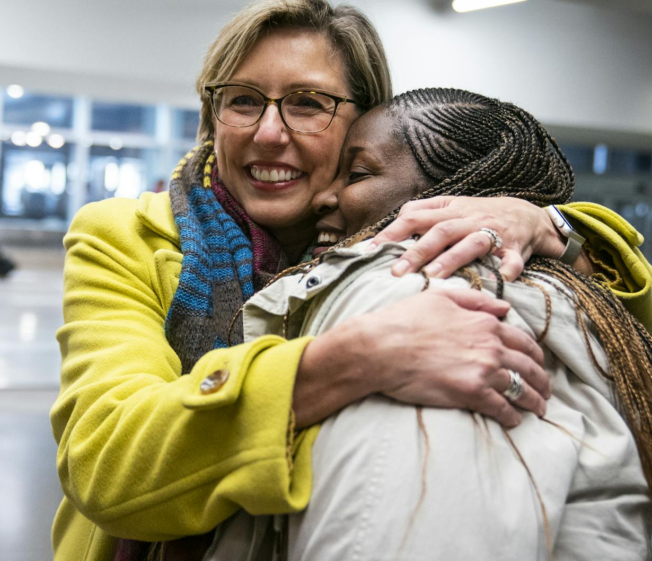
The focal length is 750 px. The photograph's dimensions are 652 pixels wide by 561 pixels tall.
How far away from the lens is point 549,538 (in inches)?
42.1

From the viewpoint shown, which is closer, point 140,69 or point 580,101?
point 140,69

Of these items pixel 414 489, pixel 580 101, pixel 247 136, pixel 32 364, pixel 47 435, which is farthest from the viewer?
pixel 580 101

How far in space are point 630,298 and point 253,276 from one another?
2.76 feet

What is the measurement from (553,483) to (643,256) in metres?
0.80

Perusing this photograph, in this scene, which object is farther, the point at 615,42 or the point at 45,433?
the point at 615,42

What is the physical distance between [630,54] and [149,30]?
609 cm

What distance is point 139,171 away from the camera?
21141 mm

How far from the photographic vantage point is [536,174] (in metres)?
1.57

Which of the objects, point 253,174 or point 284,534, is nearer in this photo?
point 284,534

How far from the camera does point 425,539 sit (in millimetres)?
1025

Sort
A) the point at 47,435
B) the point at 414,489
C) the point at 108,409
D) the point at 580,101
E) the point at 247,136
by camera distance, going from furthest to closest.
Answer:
the point at 580,101
the point at 47,435
the point at 247,136
the point at 108,409
the point at 414,489

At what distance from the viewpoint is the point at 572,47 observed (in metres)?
9.23

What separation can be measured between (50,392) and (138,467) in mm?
5147

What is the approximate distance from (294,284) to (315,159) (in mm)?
608

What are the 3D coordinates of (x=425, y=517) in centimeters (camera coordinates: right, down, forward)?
(14, 33, 103)

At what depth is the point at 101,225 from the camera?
64.7 inches

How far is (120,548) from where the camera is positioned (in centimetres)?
151

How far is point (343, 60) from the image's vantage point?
1.93 m

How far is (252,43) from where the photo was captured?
6.03ft

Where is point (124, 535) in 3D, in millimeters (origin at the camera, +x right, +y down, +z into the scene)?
(-334, 424, 1260)

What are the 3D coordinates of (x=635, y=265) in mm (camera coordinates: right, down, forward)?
(669, -33, 1602)

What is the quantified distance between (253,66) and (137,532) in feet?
3.66
